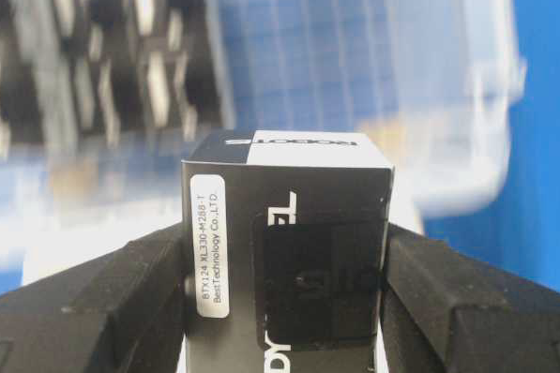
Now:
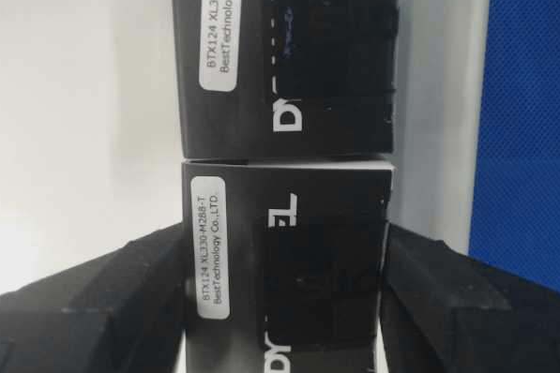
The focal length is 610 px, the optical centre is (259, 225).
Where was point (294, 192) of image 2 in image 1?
moved
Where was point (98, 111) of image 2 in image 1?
hidden
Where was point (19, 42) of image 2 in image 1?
hidden
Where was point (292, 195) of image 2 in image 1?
moved
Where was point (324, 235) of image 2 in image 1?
moved
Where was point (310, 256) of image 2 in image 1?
moved
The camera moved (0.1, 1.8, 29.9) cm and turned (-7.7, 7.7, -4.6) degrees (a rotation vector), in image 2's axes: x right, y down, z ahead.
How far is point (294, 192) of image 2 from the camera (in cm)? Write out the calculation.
In image 1: it moved, so can't triangulate
Depth ≈ 13.9 cm
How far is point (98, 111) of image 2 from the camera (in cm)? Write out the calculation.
In image 1: hidden, so can't triangulate
Depth ≈ 18.1 cm
